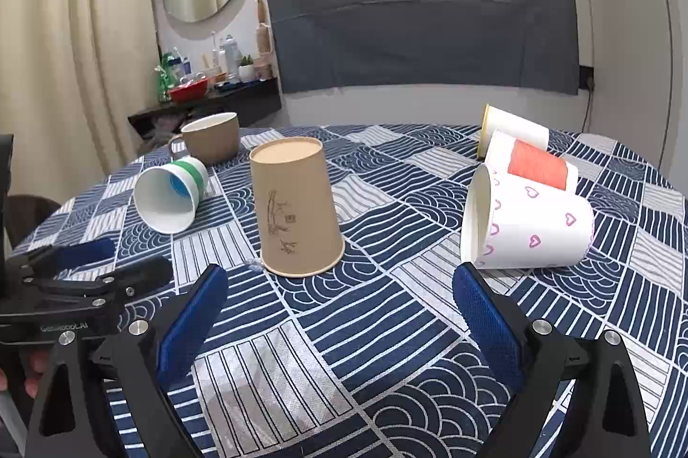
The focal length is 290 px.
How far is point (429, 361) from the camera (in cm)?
13.3
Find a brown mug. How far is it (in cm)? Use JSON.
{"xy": [212, 139], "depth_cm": 42.2}
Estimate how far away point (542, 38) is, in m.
0.719
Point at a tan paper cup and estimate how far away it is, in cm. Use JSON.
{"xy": [301, 239], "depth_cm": 19.6}
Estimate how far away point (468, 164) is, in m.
0.344
